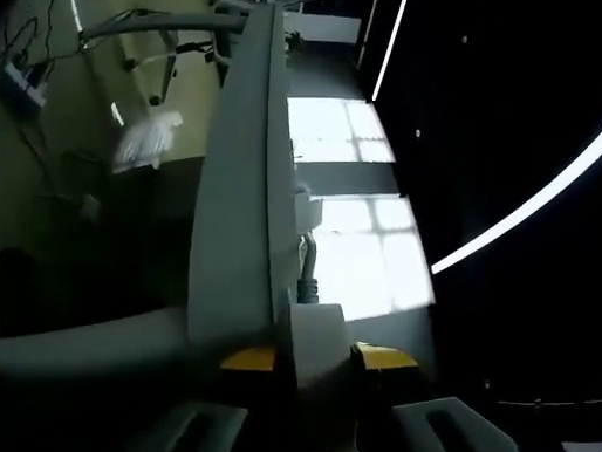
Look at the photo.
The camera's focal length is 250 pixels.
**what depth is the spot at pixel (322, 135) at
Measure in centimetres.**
Roughly 406.6 centimetres.

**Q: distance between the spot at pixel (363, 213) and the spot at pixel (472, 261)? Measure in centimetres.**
Roughly 170.4 centimetres.

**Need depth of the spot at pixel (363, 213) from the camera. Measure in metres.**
Roughly 3.529 metres.

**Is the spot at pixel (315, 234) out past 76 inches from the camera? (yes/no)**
Yes.

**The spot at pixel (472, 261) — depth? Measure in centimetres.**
Roughly 245.9 centimetres.

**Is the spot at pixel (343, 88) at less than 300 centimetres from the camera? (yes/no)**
No.

